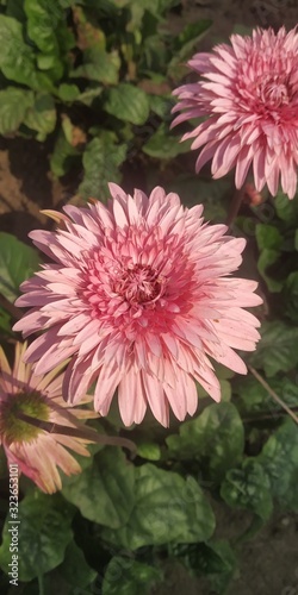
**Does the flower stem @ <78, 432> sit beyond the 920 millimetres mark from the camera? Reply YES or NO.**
NO.

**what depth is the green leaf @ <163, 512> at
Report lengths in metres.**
0.481 metres.

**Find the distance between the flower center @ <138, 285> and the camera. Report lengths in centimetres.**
38.3 centimetres.

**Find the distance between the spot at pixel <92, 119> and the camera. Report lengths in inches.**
25.4 inches.

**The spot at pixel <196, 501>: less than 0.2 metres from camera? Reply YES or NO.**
NO.

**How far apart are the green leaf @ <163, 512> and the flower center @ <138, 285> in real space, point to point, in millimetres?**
149 millimetres.

